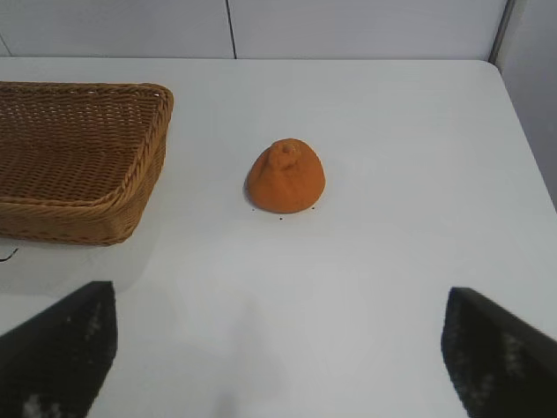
Depth reading at the spot at x=486, y=287? 0.403 m
distance from the spot at x=211, y=312 to the orange @ x=286, y=177? 0.144 m
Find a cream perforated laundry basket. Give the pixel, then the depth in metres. I don't see the cream perforated laundry basket anywhere in the frame.
Do you have the basket in sight? Write 1 for yes and 0 for no. 1
depth of the spot at x=429, y=98 0.615 m
